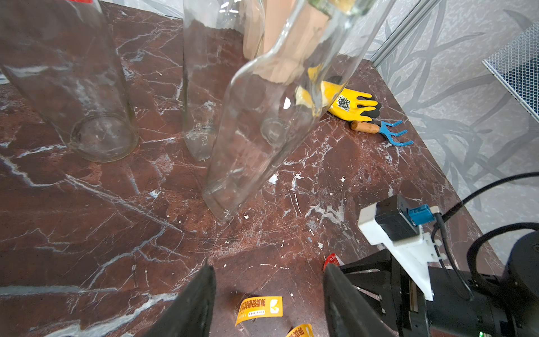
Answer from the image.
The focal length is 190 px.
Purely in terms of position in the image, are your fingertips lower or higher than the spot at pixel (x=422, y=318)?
The fingertips are higher in the image.
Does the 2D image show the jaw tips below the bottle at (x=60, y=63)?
Yes.
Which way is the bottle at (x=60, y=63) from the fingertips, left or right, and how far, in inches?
Just about 5.8 in to the left.
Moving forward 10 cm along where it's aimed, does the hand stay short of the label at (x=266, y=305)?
no
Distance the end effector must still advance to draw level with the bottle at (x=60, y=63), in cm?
Roughly 8.9 cm ahead of the tips.
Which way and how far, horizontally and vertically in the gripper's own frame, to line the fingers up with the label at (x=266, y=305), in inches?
Shift 0.1 in to the left and 6.4 in down.
